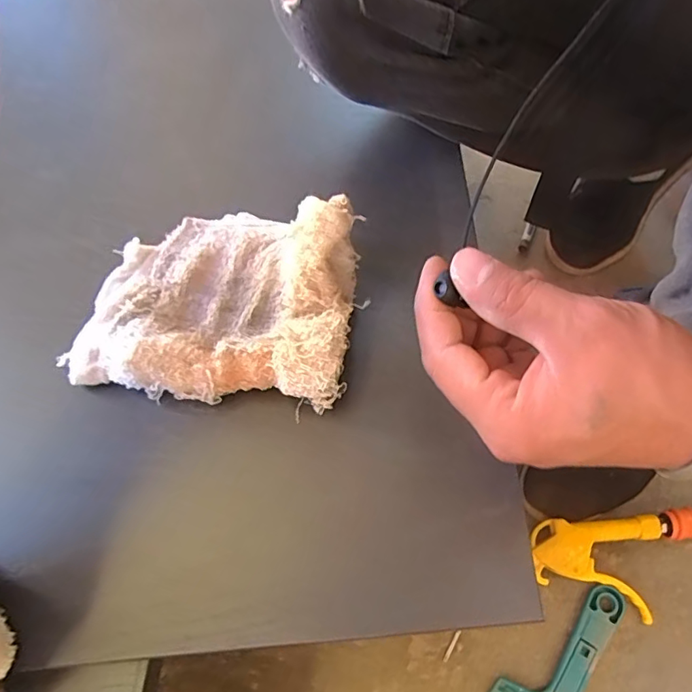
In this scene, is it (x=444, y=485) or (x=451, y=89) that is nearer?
(x=444, y=485)

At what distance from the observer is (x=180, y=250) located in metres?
0.395

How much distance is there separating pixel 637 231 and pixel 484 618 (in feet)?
1.708

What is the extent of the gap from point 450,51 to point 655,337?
25.7cm

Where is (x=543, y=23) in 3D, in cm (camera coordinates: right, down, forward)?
(13.7, -21.5, 35.7)

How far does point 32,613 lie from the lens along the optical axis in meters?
0.283

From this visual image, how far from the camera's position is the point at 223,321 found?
364 millimetres

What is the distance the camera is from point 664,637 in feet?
1.241

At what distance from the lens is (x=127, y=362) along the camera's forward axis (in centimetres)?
32.5

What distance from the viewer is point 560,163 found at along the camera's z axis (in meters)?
0.484

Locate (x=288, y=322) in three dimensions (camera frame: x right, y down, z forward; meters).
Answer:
(-0.032, -0.012, 0.338)

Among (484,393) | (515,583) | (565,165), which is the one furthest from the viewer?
(565,165)

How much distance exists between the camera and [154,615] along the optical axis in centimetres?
27.7

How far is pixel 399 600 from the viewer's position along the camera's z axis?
271 mm

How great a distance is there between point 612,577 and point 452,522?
0.223 m

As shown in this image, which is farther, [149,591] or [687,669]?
[687,669]

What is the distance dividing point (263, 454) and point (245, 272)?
0.132 m

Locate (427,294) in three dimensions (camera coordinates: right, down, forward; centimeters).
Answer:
(3.6, -2.0, 21.7)

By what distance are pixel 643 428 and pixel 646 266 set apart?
519 millimetres

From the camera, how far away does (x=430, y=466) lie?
1.007 feet

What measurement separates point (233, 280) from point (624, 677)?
0.444 meters

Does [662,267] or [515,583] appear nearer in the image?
[515,583]

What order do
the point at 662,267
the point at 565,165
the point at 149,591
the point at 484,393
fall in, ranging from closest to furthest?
the point at 484,393 → the point at 149,591 → the point at 565,165 → the point at 662,267
